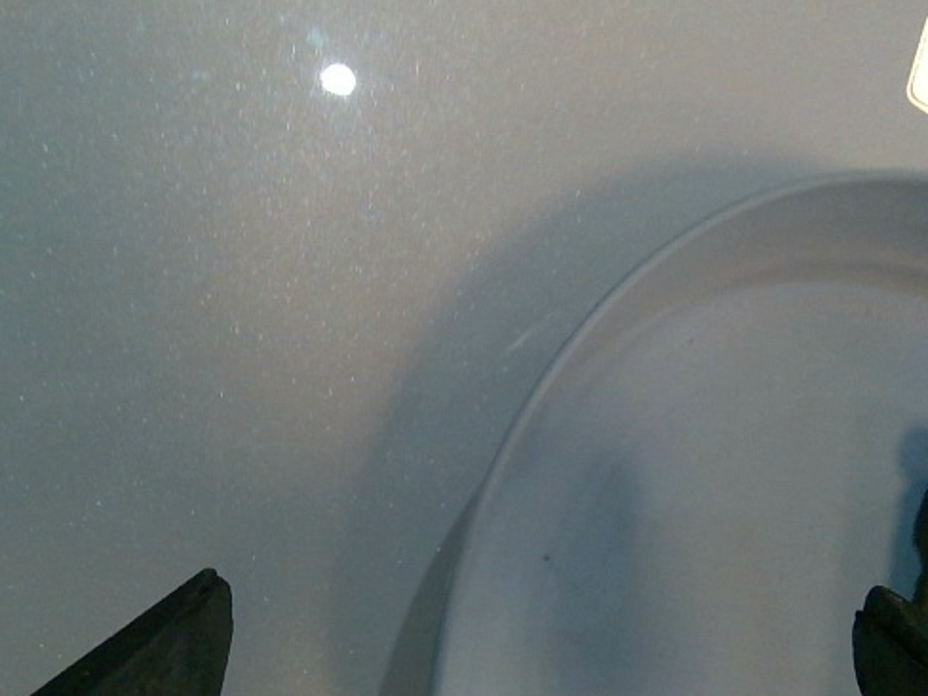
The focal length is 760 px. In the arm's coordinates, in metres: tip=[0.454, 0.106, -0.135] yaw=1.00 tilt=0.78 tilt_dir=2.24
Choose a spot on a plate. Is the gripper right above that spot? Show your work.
Plate: at (719, 463)
Where the gripper would land: (445, 602)
Error right in the image: about 0.054 m
Error up in the image: about 0.029 m
Image right, in the arm's axes = (cos(yaw), sin(yaw)) = (cos(1.00), sin(1.00)) = (0.540, 0.841)
Image up, in the arm's axes = (-sin(yaw), cos(yaw)) = (-0.841, 0.540)
Move = error right * image right + error up * image up = 0.054 * (0.540, 0.841) + 0.029 * (-0.841, 0.540) = (0.005, 0.061) m
Goal = tip + move = (0.454, 0.106) + (0.005, 0.061) = (0.459, 0.167) m
Distance to move = sqrt(0.005^2 + 0.061^2) = 0.061 m
Lined up (within 0.02 m)? 0.061 >= 0.02, so no
